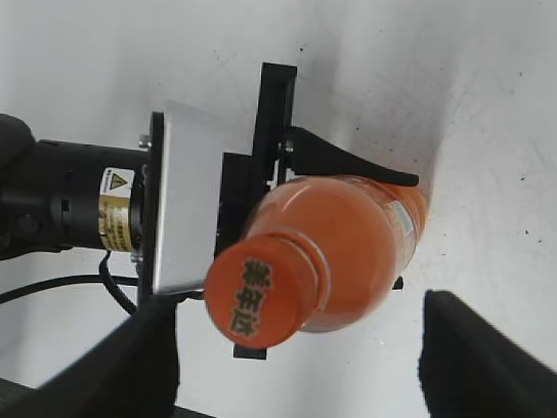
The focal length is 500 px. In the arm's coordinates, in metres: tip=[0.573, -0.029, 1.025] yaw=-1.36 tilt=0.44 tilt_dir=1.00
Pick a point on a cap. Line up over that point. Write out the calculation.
Cap: at (263, 281)
Where the gripper would land: (318, 312)
Error right in the picture: about -0.012 m
Error up in the picture: about 0.010 m
Picture right, in the arm's axes = (cos(yaw), sin(yaw)) = (cos(-1.36), sin(-1.36)) = (0.209, -0.978)
Picture up, in the arm's axes = (-sin(yaw), cos(yaw)) = (0.978, 0.209)
Move = error right * picture right + error up * picture up = -0.012 * (0.209, -0.978) + 0.010 * (0.978, 0.209) = (0.007, 0.014) m
New position = tip + move = (0.573, -0.029) + (0.007, 0.014) = (0.580, -0.015) m
Length of the move = sqrt(0.007^2 + 0.014^2) = 0.016 m
Lined up before moving (within 0.02 m)? 0.016 < 0.02, so yes
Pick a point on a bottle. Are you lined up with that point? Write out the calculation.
Bottle: at (327, 245)
Where the gripper would land: (318, 312)
Error right in the picture: about -0.003 m
Error up in the picture: about 0.014 m
Picture right, in the arm's axes = (cos(yaw), sin(yaw)) = (cos(-1.36), sin(-1.36)) = (0.209, -0.978)
Picture up, in the arm's axes = (-sin(yaw), cos(yaw)) = (0.978, 0.209)
Move = error right * picture right + error up * picture up = -0.003 * (0.209, -0.978) + 0.014 * (0.978, 0.209) = (0.013, 0.006) m
New position = tip + move = (0.573, -0.029) + (0.013, 0.006) = (0.586, -0.023) m
Length of the move = sqrt(0.013^2 + 0.006^2) = 0.014 m
Lined up (within 0.02 m)? 0.014 < 0.02, so yes
